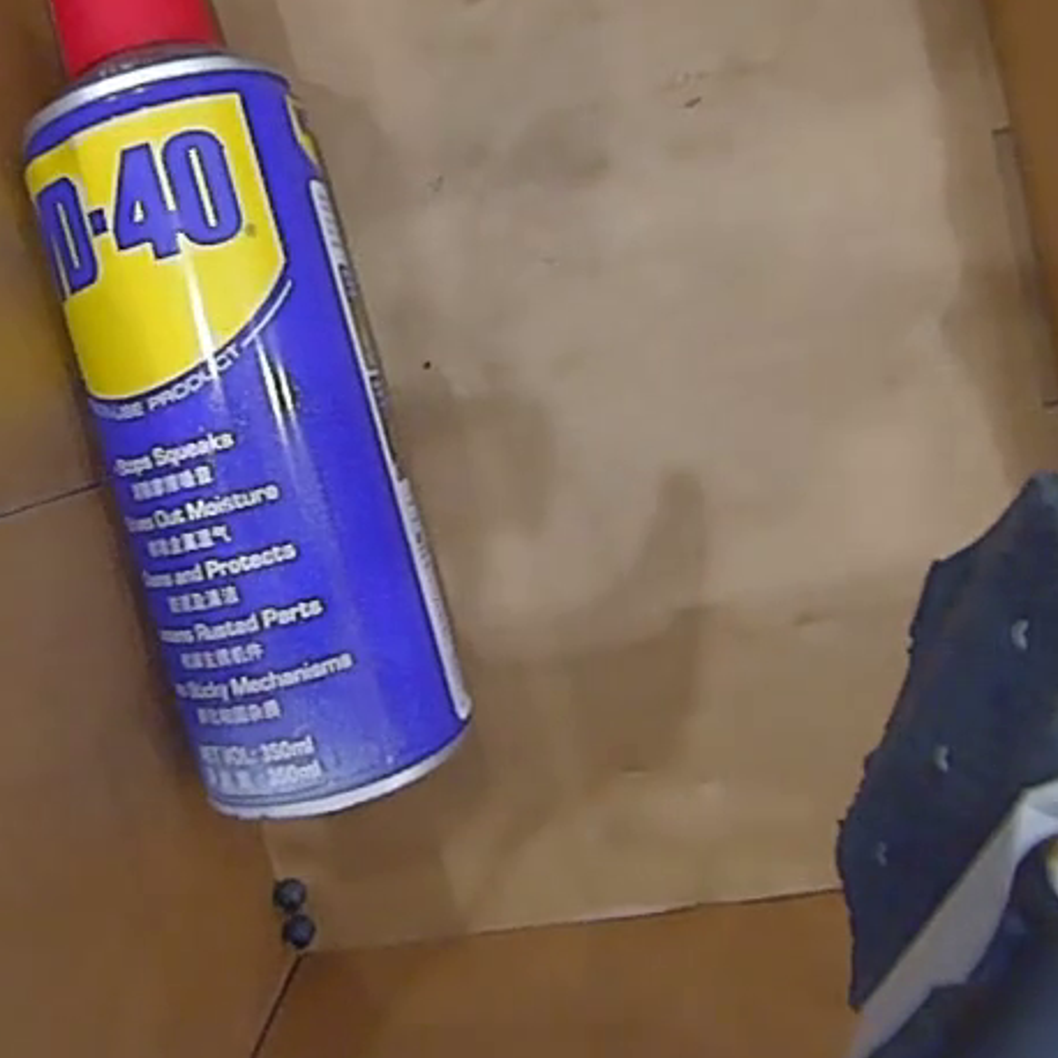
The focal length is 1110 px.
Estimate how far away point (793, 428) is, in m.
0.27
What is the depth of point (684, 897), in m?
0.28
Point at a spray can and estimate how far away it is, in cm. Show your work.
Position in the image: (232, 398)
Edge pixels: (86, 408), (367, 330)
Span in the image = √((367 - 86)² + (408 - 330)²) = 292 px
Actual span ≈ 6.2 cm
Depth = focal length × actual span / span in the image = 1110 × 6.2 / 292 = 23.6 cm
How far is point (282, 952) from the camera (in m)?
0.30
